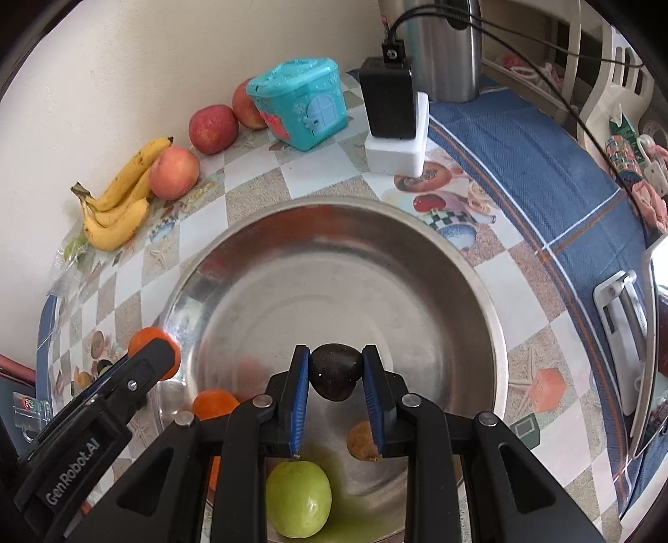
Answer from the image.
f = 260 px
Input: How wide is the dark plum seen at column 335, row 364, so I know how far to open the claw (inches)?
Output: 1.0in
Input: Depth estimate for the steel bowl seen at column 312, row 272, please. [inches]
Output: 7.4in
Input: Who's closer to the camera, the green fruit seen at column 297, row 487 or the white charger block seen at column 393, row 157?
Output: the green fruit
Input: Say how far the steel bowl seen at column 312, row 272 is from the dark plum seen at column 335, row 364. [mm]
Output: 91mm
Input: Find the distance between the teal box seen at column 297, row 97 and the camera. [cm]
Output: 18.6cm
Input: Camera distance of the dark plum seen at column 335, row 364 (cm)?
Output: 11.1cm
